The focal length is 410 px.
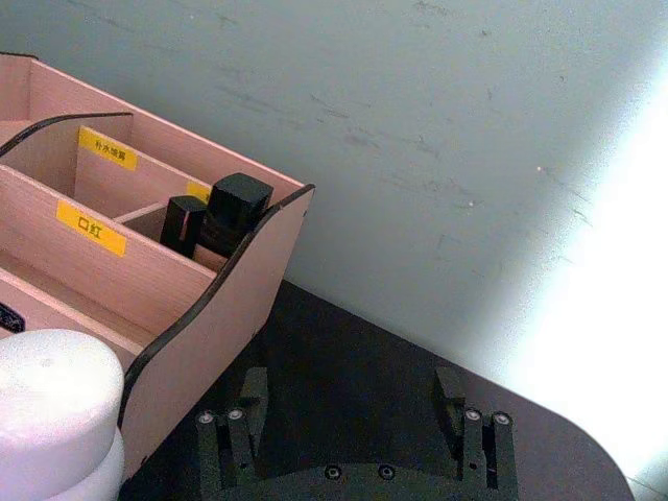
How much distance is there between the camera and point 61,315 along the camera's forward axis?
188mm

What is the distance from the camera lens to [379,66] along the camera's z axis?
0.36m

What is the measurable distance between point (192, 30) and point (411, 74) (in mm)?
216

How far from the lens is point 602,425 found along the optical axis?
417 millimetres

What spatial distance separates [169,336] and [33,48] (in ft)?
1.48

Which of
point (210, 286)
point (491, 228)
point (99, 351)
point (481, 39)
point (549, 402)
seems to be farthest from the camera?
point (549, 402)

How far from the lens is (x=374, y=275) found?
0.43 meters

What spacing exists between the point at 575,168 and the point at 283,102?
0.27 meters

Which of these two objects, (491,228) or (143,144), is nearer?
(143,144)

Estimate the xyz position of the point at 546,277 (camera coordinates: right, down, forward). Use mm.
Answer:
(202, 25, 384)

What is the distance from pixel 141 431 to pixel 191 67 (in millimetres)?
344

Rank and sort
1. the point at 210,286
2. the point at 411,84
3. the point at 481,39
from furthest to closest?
the point at 411,84 > the point at 481,39 > the point at 210,286

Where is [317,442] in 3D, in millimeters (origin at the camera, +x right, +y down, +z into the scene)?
(-9, 132, 282)

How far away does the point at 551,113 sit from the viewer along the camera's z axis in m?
0.34

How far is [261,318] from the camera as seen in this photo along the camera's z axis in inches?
13.79

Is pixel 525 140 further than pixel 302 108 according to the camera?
No

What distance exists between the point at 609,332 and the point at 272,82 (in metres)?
0.40

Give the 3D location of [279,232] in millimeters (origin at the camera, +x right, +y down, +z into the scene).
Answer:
(-35, -13, 281)

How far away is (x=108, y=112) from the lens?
13.47 inches

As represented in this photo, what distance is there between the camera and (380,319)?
0.45 metres

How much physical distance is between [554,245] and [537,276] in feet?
0.11

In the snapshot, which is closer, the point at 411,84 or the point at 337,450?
the point at 337,450

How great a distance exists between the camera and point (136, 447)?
208 millimetres
